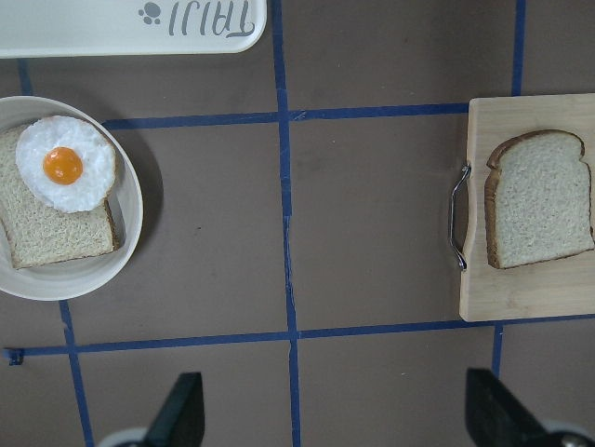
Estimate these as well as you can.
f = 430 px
Give three numbers, x, y, z, in cm: the position of the fried egg relative to the camera, with axes x right, y down, z forward.
Answer: (-21.6, -6.1, 39.9)
How far and in which direction is the bread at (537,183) from the gripper's fingertips? Give it as x, y, z in cm using camera axes x right, y down, z forward.
Answer: (22.9, -9.8, 27.6)
